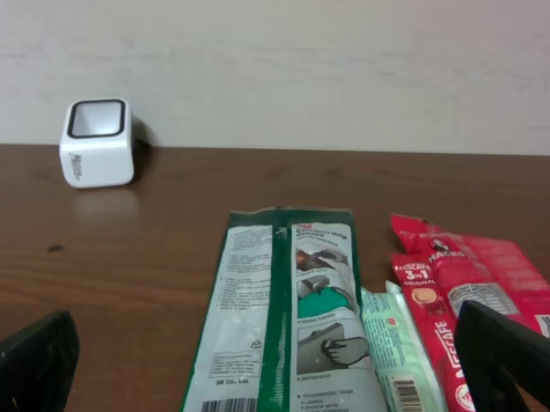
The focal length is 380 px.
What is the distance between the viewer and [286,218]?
41.2cm

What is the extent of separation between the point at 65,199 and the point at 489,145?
628 millimetres

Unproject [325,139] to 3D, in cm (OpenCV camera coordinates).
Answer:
(8.1, -10.6, 60.2)

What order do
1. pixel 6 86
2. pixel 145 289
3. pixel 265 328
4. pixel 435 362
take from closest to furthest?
pixel 435 362 → pixel 265 328 → pixel 145 289 → pixel 6 86

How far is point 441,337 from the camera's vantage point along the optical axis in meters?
0.264

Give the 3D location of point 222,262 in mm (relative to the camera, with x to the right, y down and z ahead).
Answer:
(-50, 53, 357)

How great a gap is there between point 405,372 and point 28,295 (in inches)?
12.33

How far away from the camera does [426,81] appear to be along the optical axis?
55.6cm

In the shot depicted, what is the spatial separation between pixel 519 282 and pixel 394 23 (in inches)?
14.70

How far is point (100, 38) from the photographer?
52.2 centimetres

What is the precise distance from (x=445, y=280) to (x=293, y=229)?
14.4 cm

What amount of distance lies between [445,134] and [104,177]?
0.508 meters

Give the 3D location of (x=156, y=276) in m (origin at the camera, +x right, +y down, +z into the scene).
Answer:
(-0.111, 0.065, 0.347)

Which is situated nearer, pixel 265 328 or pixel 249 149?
pixel 265 328

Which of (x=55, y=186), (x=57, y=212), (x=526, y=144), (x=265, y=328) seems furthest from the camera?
(x=526, y=144)

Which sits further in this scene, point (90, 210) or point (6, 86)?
point (6, 86)

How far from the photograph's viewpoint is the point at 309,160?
569mm

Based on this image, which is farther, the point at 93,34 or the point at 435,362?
the point at 93,34

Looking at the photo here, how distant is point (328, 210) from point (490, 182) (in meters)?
0.253

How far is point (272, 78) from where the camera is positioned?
55.2 cm

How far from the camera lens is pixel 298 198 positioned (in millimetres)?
474

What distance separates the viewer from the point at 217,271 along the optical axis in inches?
13.65

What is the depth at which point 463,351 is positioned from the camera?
94 mm
